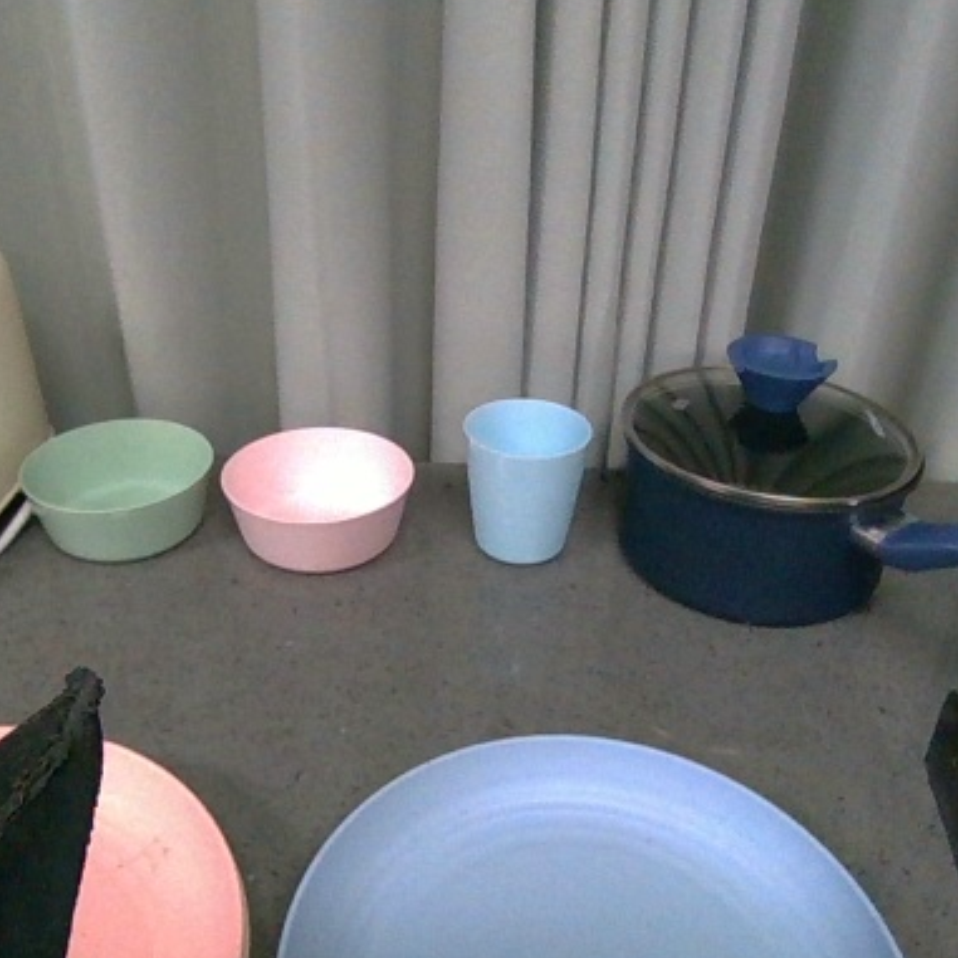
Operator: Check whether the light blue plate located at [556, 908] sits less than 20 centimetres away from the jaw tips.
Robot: nope
